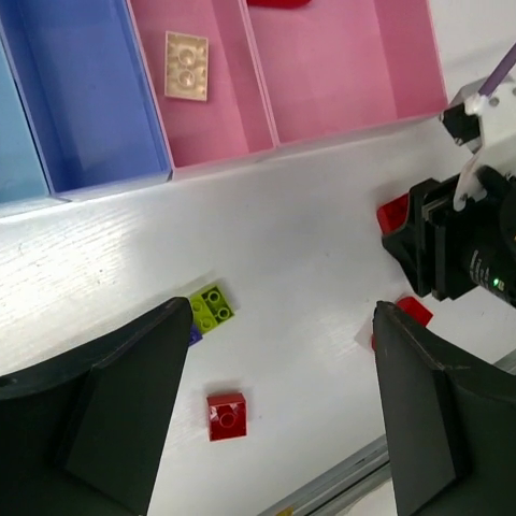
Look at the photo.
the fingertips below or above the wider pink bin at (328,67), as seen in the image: Below.
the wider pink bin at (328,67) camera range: 37.7 cm.
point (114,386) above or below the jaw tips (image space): Below.
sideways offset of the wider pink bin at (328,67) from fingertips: 3.5 cm to the right.
